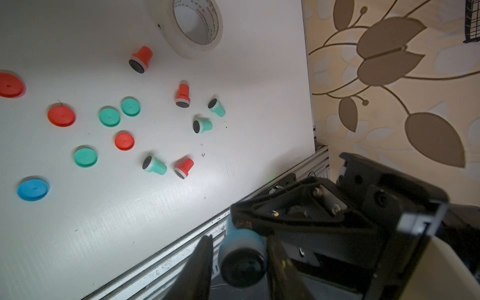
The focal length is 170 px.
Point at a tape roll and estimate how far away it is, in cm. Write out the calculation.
Pixel: (190, 49)
Endpoints: (161, 29), (222, 29)
Size in pixels = 222 - 161 = 61 px
Actual size ≈ 10.3 cm
Distance from the camera = focal length · actual size / size in pixels = 170 · 10.3 / 61 = 28.7 cm
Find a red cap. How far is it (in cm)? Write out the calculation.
Pixel: (60, 115)
Endpoints: (61, 106), (61, 126)
Size in pixels = 126 - 106 = 20 px
Actual size ≈ 2.6 cm
Distance from the camera = focal length · actual size / size in pixels = 170 · 2.6 / 20 = 22.1 cm
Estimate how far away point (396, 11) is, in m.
0.406
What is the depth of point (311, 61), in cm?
59.7
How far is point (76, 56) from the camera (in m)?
0.232
